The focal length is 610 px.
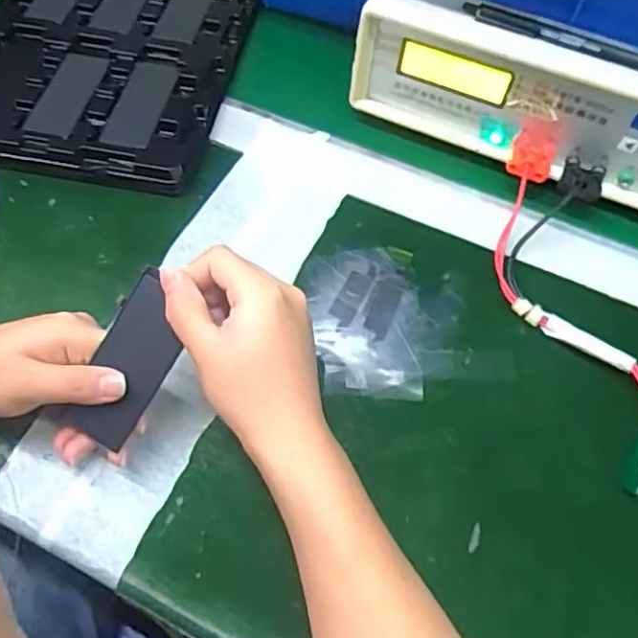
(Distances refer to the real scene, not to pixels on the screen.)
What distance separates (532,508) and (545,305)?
141 mm

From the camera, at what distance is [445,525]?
34.4cm

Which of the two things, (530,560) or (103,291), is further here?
(103,291)

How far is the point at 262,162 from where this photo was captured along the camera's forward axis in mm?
468

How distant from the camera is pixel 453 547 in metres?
0.340

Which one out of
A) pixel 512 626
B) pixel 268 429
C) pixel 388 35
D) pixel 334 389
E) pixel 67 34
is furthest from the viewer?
pixel 67 34

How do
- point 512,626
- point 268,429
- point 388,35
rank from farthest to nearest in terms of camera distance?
point 388,35 → point 512,626 → point 268,429

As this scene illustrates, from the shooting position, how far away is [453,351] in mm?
399

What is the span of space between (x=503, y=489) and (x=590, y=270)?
184mm

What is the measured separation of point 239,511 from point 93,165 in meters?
0.267

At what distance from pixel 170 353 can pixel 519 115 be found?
302mm

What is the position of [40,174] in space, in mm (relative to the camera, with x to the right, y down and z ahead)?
(-211, -109, 445)

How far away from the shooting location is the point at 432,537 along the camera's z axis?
342 mm

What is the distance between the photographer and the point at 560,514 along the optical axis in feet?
1.146

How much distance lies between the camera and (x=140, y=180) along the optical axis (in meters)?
0.435

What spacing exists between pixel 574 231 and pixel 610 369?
0.391 ft

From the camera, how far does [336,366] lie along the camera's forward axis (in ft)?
1.268

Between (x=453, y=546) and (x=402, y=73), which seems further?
(x=402, y=73)

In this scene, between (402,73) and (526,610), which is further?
(402,73)

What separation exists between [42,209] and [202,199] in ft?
0.381

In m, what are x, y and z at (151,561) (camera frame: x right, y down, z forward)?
(-0.088, 0.128, 0.323)

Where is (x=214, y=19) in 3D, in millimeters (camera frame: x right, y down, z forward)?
(-92, -261, 513)

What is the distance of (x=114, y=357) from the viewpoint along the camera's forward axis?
1.027 feet
